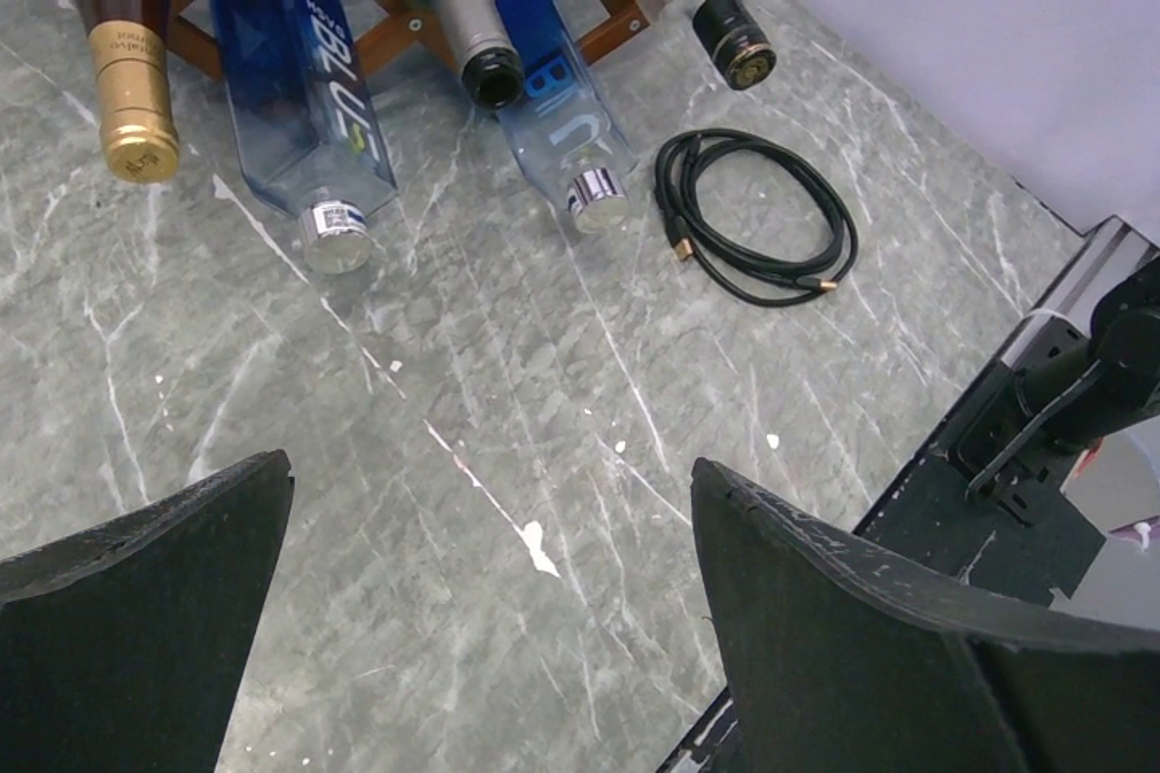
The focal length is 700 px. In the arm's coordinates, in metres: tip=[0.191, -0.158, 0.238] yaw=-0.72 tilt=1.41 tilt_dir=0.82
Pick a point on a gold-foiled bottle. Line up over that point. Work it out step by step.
Gold-foiled bottle: pixel (134, 113)
Going straight down, the gripper lands at: (399, 648)
Error right in the picture ~ -0.136 m
Error up in the picture ~ 0.173 m
Picture right, in the arm's axes = (cos(yaw), sin(yaw)) = (cos(-0.72), sin(-0.72)) = (0.752, -0.659)
Picture up, in the arm's axes = (-sin(yaw), cos(yaw)) = (0.659, 0.752)
Move = error right * picture right + error up * picture up = -0.136 * (0.752, -0.659) + 0.173 * (0.659, 0.752) = (0.012, 0.220) m
Target = tip + move = (0.191, -0.158) + (0.012, 0.220) = (0.203, 0.062) m
Length of the move = sqrt(0.012**2 + 0.220**2) = 0.220 m
Already lined up (within 0.02 m)? 0.220 >= 0.02, so no
